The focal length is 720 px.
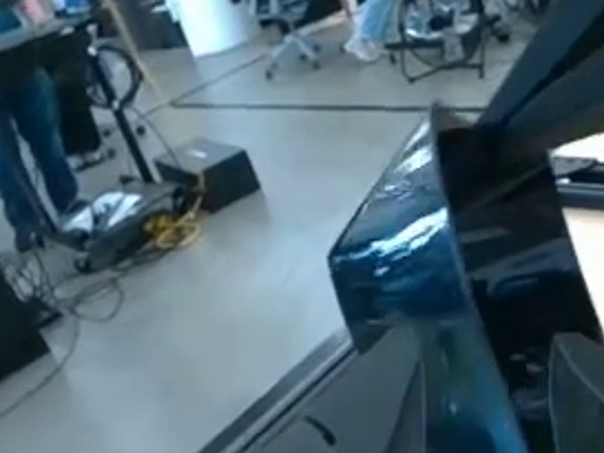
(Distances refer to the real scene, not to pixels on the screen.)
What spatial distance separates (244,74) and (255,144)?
4.966 feet

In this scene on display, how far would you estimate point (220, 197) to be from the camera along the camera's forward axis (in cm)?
355.5

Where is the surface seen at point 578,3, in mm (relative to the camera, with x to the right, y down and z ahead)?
(64, -52, 159)

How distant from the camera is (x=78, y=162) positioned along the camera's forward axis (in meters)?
4.268

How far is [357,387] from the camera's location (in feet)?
0.274

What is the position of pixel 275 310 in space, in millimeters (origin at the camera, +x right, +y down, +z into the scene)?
(-81, 293, 2544)

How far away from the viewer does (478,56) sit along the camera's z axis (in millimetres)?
4368

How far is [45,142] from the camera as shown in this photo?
12.376ft

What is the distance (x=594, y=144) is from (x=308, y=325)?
64.44 inches

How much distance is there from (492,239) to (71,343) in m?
2.839

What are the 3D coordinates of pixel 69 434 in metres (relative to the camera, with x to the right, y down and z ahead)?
(-0.684, 0.627, 2.292)

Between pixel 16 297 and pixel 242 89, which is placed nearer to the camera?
pixel 16 297

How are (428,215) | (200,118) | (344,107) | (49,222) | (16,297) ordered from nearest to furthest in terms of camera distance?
(428,215) < (16,297) < (49,222) < (344,107) < (200,118)

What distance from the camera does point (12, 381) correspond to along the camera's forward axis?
2721 millimetres

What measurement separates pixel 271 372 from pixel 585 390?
2.185 metres

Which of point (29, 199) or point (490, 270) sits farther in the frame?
point (29, 199)

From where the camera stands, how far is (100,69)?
3.449 m

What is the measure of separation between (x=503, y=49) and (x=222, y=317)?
2.713 metres

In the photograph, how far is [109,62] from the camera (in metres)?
3.635

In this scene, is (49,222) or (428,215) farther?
(49,222)

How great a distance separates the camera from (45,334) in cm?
293.8

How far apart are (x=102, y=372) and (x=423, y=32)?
2.961 m

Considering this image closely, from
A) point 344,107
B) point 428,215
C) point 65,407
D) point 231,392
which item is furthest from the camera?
point 344,107
